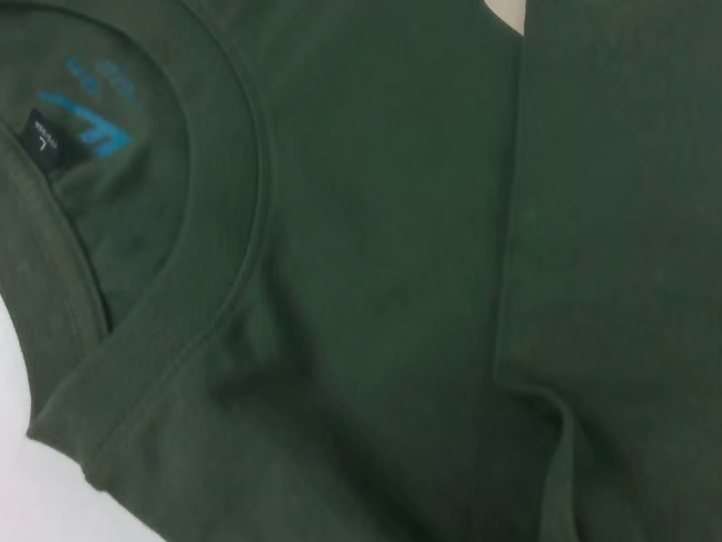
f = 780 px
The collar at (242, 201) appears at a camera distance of 27 cm.
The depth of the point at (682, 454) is 23 cm.
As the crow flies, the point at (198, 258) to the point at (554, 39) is 14 cm.
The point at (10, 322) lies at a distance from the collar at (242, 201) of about 9 cm.
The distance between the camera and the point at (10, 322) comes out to 28 cm.
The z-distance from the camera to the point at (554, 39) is 27 cm.
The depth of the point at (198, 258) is 27 cm.
